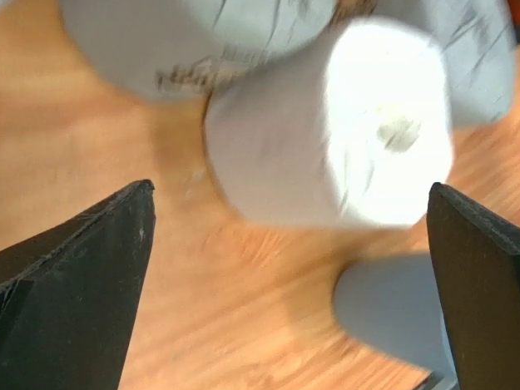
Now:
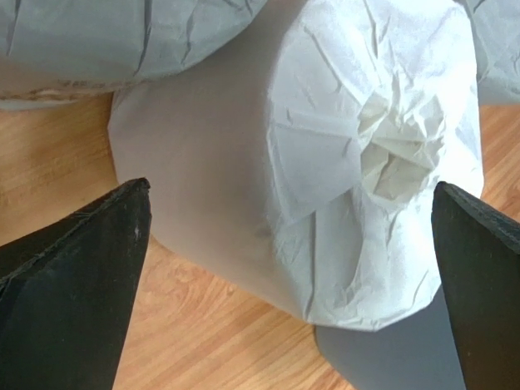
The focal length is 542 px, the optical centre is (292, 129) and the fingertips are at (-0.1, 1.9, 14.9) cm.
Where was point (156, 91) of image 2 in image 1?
[248, 88]
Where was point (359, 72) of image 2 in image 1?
[374, 70]
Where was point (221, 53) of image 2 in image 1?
[295, 57]
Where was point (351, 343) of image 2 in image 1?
[361, 299]
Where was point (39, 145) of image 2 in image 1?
[159, 126]
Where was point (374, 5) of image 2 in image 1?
[384, 33]
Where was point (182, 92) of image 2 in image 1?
[267, 86]
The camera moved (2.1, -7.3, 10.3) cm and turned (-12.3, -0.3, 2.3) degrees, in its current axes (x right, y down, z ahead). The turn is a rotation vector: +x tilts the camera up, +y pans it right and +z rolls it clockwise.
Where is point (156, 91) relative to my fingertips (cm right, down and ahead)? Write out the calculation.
Same point in image 1: (248, 88)
Lens distortion: small
Corrected for the turn = (248, 88) rotated by (12.3, 0.3, -2.3) degrees = (245, -31)
Shift in y = -31 - 91 = -122 px
Pixels from centre = -31 - 129 = -160 px
Depth = (focal length * move down - pixels from centre * move ahead) / shift = (542 * (-7.3) - (-160) * 10.3) / (-122) = (-3956.6 - (-1648)) / (-122) = -2308.6 / (-122) = 18.9 cm
Right of the camera = (x - centre x) * depth / focal length = (156 - 292) * 18.9 / 542 = -4.7 cm
Down from the camera = (y - centre y) * depth / focal length = (91 - 129) * 18.9 / 542 = -1.3 cm
From the fingertips = (right, down, depth) - fingertips = (-4.7, -1.3, 18.9) - (-0.1, 1.9, 14.9) = (-4.6, -3.2, 4.0) cm
Would the fingertips close on that exact spot? no
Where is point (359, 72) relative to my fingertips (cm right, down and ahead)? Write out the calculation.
Same point in image 1: (374, 70)
Lens distortion: small
Corrected for the turn = (374, 70) rotated by (12.3, 0.3, -2.3) degrees = (376, -56)
Shift in y = -56 - 72 = -128 px
Pixels from centre = -56 - 129 = -185 px
Depth = (focal length * move down - pixels from centre * move ahead) / shift = (542 * (-7.3) - (-185) * 10.3) / (-128) = (-3956.6 - (-1905.5)) / (-128) = -2051.1 / (-128) = 16.0 cm
Right of the camera = (x - centre x) * depth / focal length = (359 - 292) * 16.0 / 542 = 2.0 cm
Down from the camera = (y - centre y) * depth / focal length = (72 - 129) * 16.0 / 542 = -1.7 cm
From the fingertips = (right, down, depth) - fingertips = (2.0, -1.7, 16.0) - (-0.1, 1.9, 14.9) = (2.1, -3.6, 1.1) cm
Would the fingertips close on that exact spot? no
